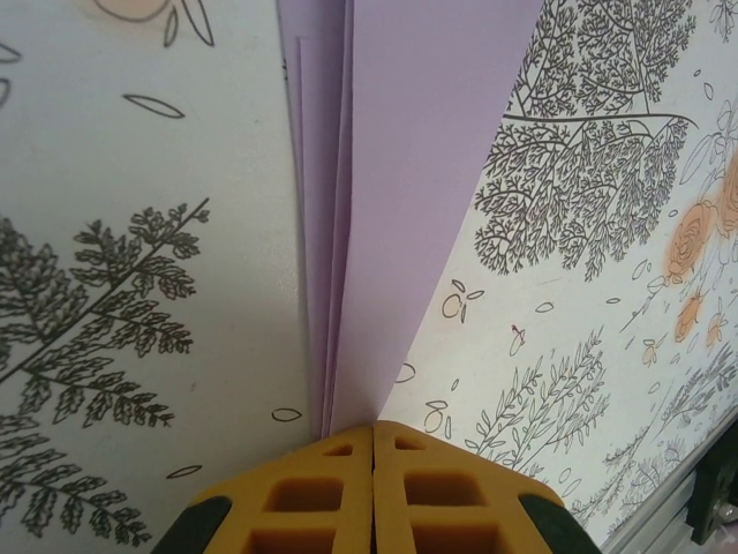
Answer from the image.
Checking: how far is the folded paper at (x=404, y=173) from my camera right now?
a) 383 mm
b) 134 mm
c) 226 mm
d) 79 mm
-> d
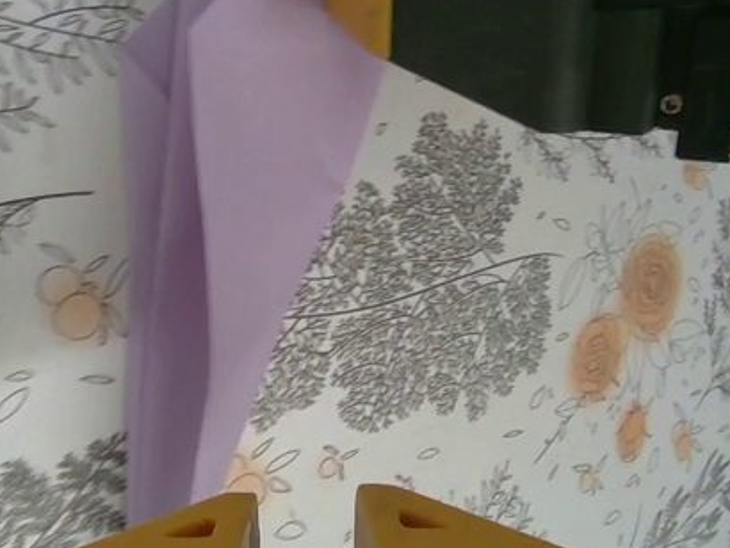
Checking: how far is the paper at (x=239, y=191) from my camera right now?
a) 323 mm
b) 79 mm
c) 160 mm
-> c
